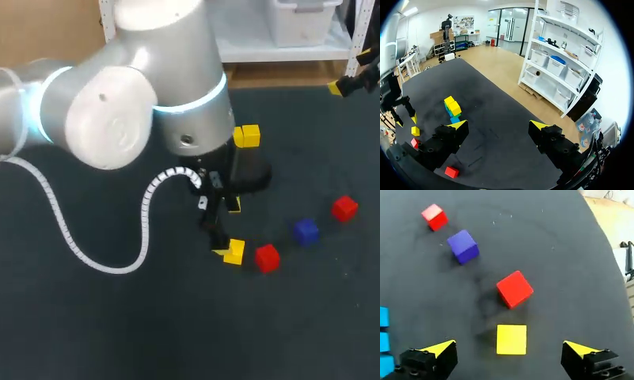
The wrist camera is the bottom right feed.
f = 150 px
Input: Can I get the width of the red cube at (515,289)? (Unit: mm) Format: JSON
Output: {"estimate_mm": 33}
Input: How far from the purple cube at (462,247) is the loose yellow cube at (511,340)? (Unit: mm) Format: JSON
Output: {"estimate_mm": 120}
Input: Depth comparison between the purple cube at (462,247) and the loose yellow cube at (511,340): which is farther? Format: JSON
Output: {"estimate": "purple cube"}
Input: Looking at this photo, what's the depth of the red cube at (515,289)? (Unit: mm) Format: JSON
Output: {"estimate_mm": 154}
